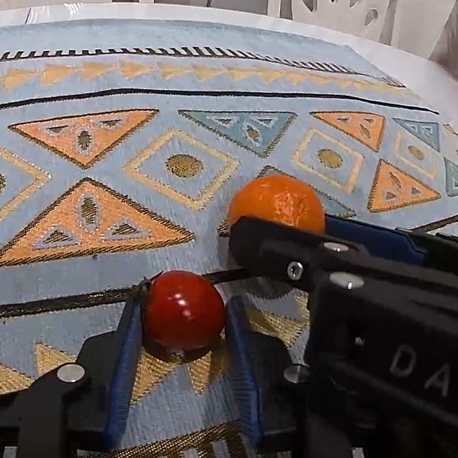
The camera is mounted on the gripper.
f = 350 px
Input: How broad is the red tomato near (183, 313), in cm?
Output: 2.7 cm
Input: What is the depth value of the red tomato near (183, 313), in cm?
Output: 11.1 cm
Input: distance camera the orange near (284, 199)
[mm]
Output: 132 mm
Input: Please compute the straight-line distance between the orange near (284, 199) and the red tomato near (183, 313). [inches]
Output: 2.3 in
